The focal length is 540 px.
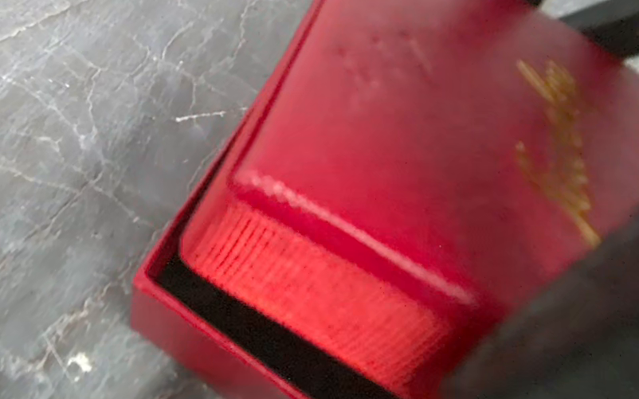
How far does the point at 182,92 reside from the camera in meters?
0.157

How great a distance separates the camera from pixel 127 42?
158 mm

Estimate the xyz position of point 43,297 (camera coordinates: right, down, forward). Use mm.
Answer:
(-67, 23, 122)

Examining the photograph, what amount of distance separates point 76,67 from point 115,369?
0.083m

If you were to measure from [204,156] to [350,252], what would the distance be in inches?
3.62

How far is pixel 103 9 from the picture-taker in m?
0.160

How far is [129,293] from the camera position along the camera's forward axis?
0.129m

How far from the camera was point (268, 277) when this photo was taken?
71 millimetres

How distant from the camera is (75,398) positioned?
0.117 meters

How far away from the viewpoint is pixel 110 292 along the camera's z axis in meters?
0.128

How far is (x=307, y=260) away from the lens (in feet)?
0.225

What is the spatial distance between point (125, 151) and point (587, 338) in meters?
0.117

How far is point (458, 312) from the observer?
7.1cm

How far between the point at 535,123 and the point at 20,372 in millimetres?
113

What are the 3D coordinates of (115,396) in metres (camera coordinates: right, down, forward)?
(-0.046, 0.042, 0.120)

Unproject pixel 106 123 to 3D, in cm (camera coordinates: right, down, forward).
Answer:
(-6.1, -2.0, 14.5)

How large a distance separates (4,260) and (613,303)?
121 millimetres
